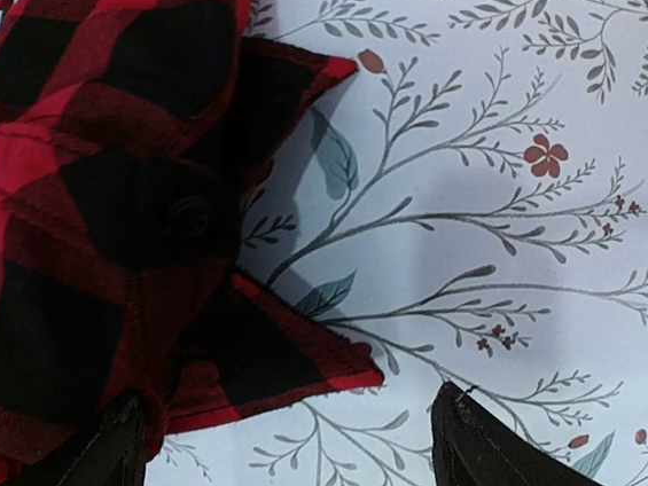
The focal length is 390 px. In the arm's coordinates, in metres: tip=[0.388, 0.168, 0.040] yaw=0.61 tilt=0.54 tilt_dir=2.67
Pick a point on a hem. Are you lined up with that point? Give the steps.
Hem: at (293, 366)
Where the gripper would land: (306, 380)
Gap right in the image: about -0.004 m
Gap up in the image: about 0.004 m
Image right, in the arm's axes = (cos(yaw), sin(yaw)) = (cos(0.61), sin(0.61)) = (0.820, 0.573)
Image up, in the arm's axes = (-sin(yaw), cos(yaw)) = (-0.573, 0.820)
Move = gap right * image right + gap up * image up = -0.004 * (0.820, 0.573) + 0.004 * (-0.573, 0.820) = (-0.006, 0.001) m
Goal = tip + move = (0.388, 0.168) + (-0.006, 0.001) = (0.382, 0.169) m
Distance to move = sqrt((-0.006)^2 + 0.001^2) = 0.006 m
Lined up (within 0.02 m)? 0.006 < 0.02, so yes
